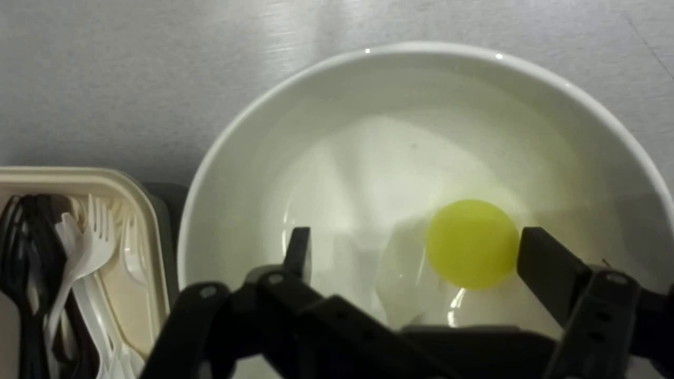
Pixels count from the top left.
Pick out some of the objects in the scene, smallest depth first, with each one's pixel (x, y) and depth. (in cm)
yellow ball: [472, 244]; 16.4 cm
white bowl: [356, 149]; 18.8 cm
white plastic fork: [133, 258]; 22.3 cm
white plastic fork: [99, 238]; 23.5 cm
white plastic fork: [68, 230]; 23.8 cm
beige plastic tray: [140, 315]; 24.9 cm

